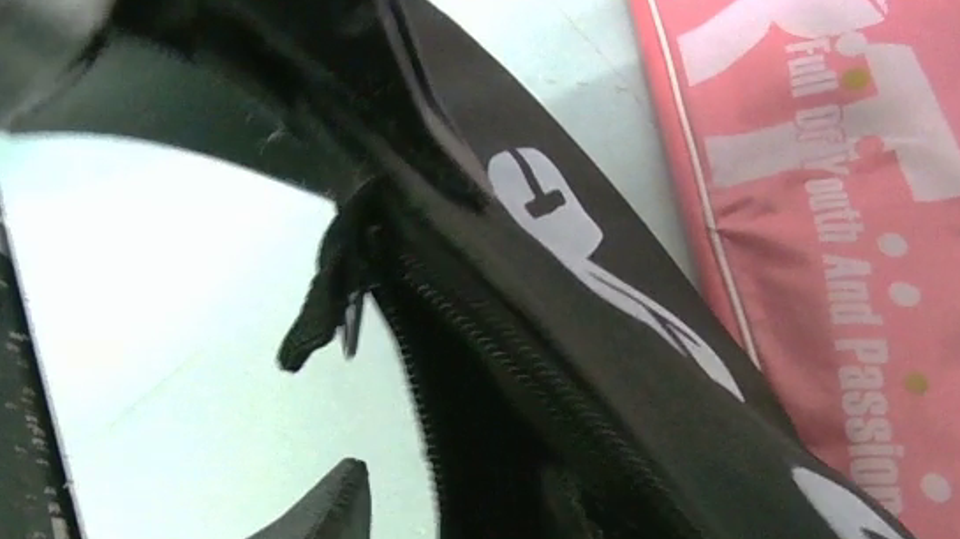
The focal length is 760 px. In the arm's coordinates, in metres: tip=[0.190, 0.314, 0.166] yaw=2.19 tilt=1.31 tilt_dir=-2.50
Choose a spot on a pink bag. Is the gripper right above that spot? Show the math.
Pink bag: at (844, 73)
Where the gripper would land: (450, 474)
Gap right in the picture ≈ 0.169 m
Gap up in the picture ≈ 0.222 m
Picture right, in the arm's axes = (cos(yaw), sin(yaw)) = (cos(2.19), sin(2.19)) = (-0.580, 0.814)
Picture up, in the arm's axes = (-sin(yaw), cos(yaw)) = (-0.814, -0.580)
Move = gap right × picture right + gap up × picture up = 0.169 × (-0.580, 0.814) + 0.222 × (-0.814, -0.580) = (-0.279, 0.009) m
Goal = tip + move = (0.190, 0.314) + (-0.279, 0.009) = (-0.089, 0.323) m
Length of the move = √((-0.279)² + 0.009²) = 0.279 m
Lined up (within 0.02 m)? 0.279 ≥ 0.02, so no
